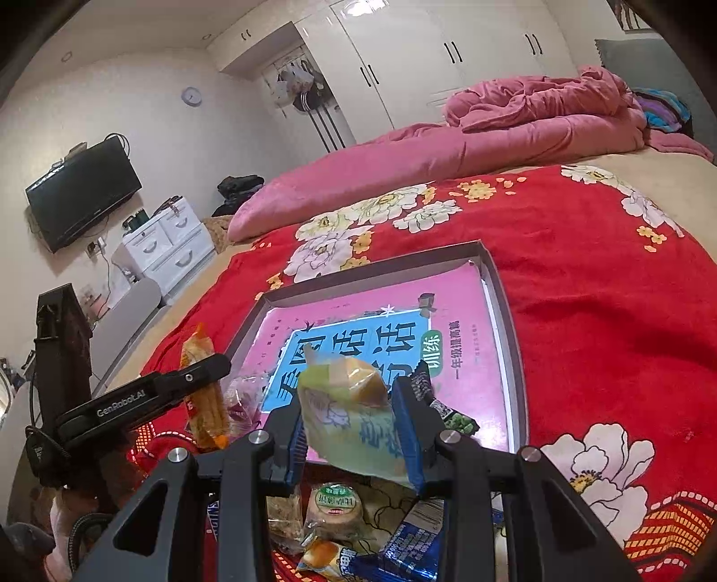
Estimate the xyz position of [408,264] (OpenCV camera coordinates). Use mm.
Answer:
(61, -56, 308)

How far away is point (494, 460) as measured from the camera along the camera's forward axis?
0.067 metres

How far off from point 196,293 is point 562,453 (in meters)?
0.820

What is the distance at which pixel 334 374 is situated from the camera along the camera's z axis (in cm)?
10.9

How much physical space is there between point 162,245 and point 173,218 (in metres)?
0.189

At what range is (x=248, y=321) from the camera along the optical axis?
354 millimetres

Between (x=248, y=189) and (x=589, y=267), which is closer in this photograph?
(x=589, y=267)

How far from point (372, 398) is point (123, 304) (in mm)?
1446

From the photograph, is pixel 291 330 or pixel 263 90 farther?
pixel 263 90

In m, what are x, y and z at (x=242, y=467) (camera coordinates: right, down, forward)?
(-0.031, 0.042, 0.063)

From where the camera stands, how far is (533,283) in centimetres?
21.9

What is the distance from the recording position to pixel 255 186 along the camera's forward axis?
207.8cm

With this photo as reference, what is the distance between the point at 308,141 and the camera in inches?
115.09

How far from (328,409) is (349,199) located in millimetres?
597

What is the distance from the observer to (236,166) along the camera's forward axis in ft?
7.306

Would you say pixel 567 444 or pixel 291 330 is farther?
pixel 291 330

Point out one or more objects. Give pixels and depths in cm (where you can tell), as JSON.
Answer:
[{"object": "pink quilt", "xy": [515, 125], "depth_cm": 46.7}, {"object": "dark snack pack", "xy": [429, 398]}, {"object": "box lid", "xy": [507, 323], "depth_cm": 19.0}, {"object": "round cookie pack", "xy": [336, 503], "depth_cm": 14.3}, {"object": "blue wafer pack", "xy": [412, 541], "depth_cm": 10.2}, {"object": "green cake pack", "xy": [350, 416], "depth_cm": 9.7}]

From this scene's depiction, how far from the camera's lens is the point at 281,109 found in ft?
8.658
